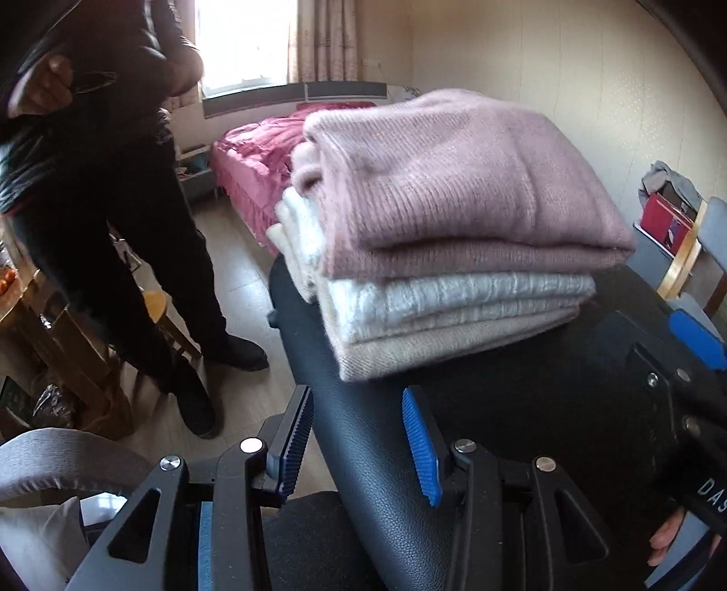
**What's the z-distance of the surface at (533, 188) from the camera, in cm? No need to be exact.**
14 centimeters

**Estimate the distance that separates the surface at (403, 528) and the surface at (506, 322). I need it in cm. No need to be exact.**
17 centimeters

**Tell me if the surface at (347, 136) is nearer to the camera than 7 centimeters. True or false?**
false

